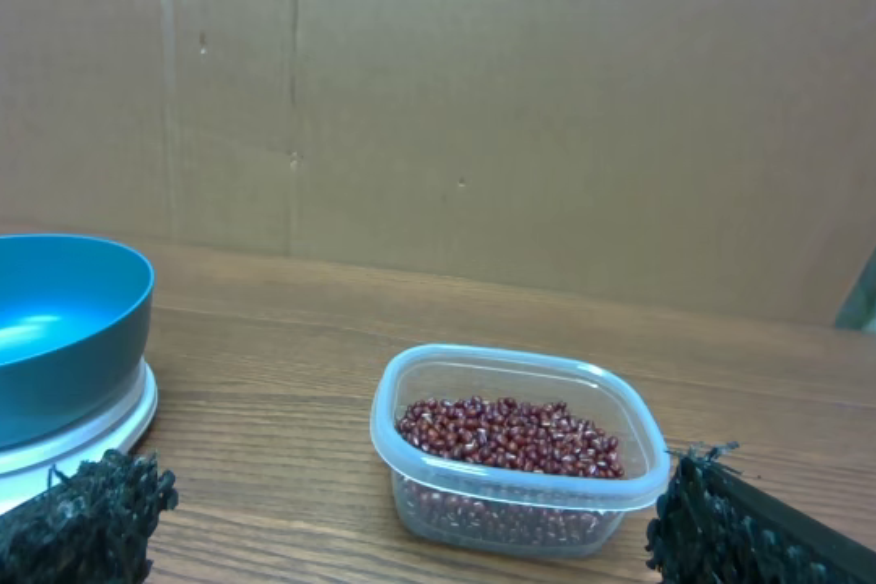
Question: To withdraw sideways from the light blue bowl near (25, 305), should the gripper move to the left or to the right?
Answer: right

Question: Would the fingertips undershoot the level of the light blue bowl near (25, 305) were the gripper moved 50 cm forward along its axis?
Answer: no

